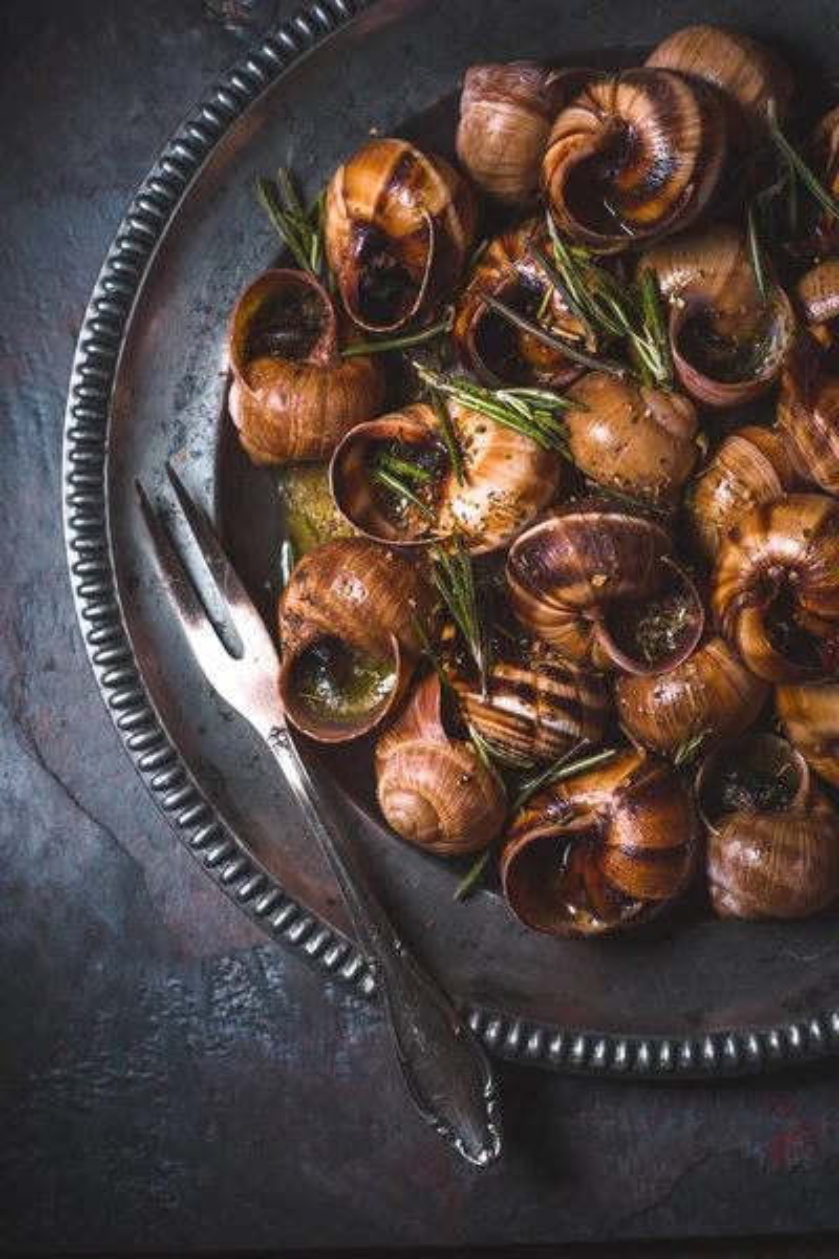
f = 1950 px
<question>What is the distance between the camera and the snail shell located at (454, 502) in centimeters? Leave out the unit.</question>
<answer>36.4</answer>
<question>distance from camera to the fork tine located at (183, 592) in centimeters? Leave out the unit.</question>
<answer>37.7</answer>
<question>Along the viewing direction, how far away is the rosemary sprig located at (615, 307) in centimeters? Leave out the unit.</question>
<answer>35.7</answer>
<question>I want to know how far the metal fork located at (399, 974) is from the fork tine located at (183, 592). Give it in centimeters. Leave out the unit.</question>
<answer>8.4</answer>
<question>What's the depth of the metal fork in this frame in centimeters? Leave out the unit.</question>
<answer>36.8</answer>
<question>So how far away from us is the silver fork prong located at (225, 578) in this picture in centimeters? Leave out the unit.</question>
<answer>37.6</answer>
<question>i need the depth for the surface at (219, 1)
Give it in centimeters. Leave out the unit.</question>
<answer>40.3</answer>
